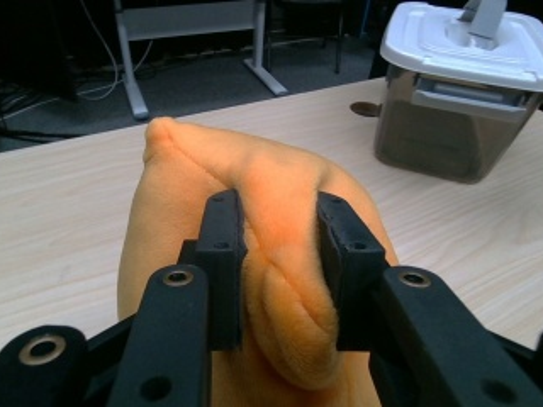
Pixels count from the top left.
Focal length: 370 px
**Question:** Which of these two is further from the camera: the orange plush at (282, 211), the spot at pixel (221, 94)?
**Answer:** The spot at pixel (221, 94), it's more distant.

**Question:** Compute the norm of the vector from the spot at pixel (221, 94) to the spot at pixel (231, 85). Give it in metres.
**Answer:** 0.129 m

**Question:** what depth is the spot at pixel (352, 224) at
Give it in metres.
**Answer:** It's 0.089 m away.

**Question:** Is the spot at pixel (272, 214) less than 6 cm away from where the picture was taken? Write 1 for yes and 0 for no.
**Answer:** 0

